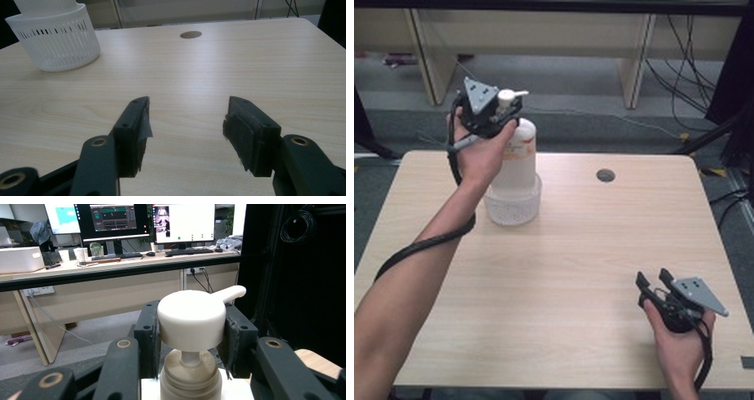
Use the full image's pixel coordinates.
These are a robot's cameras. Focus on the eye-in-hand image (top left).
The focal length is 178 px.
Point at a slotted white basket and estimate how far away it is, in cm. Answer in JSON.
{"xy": [52, 38], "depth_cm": 29.9}
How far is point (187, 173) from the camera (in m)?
0.151
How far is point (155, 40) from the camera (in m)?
0.411
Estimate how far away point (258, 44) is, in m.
0.335
